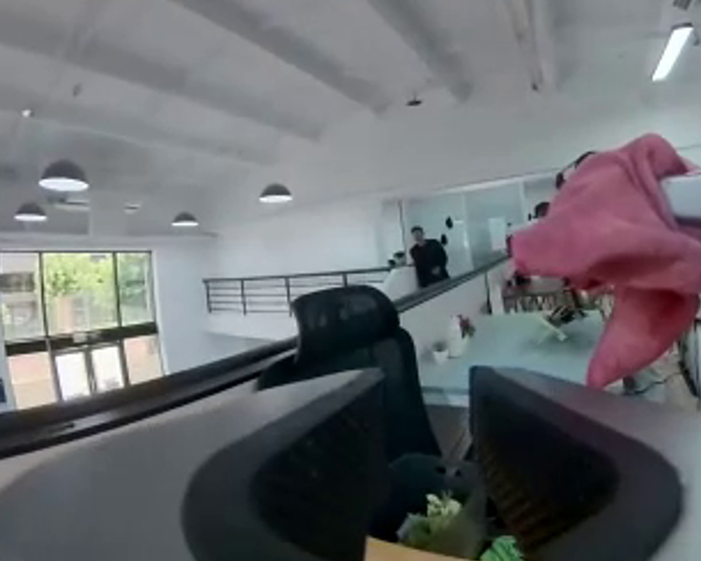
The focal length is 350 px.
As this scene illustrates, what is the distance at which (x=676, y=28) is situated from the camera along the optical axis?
5.721 feet

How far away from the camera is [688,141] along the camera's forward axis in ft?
10.557

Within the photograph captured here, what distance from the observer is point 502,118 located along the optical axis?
4.600m

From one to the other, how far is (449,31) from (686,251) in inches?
171.19

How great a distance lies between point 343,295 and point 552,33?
13.895 feet

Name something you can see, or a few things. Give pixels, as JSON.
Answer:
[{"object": "cloth", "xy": [614, 256]}]

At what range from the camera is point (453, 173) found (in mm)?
5061

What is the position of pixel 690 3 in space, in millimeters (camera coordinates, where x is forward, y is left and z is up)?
(1257, -2506, 2031)

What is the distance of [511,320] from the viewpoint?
192.0cm

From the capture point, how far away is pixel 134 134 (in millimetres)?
4792

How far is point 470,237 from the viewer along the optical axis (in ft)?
17.731

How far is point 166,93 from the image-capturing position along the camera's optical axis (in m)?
3.960

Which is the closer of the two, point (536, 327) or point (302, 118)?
point (536, 327)

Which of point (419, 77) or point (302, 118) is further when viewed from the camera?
point (302, 118)

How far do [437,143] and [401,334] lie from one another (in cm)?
477.4

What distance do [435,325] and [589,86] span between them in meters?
4.945

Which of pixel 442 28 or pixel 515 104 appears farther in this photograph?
pixel 515 104

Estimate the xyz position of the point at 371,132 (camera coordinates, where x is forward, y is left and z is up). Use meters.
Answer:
(5.562, -0.284, 2.508)
